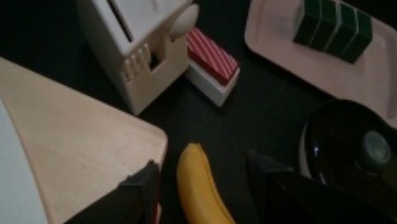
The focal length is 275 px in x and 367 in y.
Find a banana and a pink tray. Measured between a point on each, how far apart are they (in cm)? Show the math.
Banana: pixel (210, 203), depth ≈ 23.9 cm
Pink tray: pixel (371, 77), depth ≈ 37.8 cm
Offset across the image ≈ 25.3 cm
Depth offset = 37.8 - 23.9 = 13.9 cm
Distance = sqrt(offset across the image^2 + depth offset^2) = sqrt(25.3^2 + 13.9^2) = 28.9 cm
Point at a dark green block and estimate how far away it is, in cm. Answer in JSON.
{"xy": [336, 25], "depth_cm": 35.1}
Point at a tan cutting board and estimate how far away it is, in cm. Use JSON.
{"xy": [42, 165], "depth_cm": 14.4}
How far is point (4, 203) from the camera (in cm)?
13.1
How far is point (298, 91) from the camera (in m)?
0.348
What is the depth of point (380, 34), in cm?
41.7
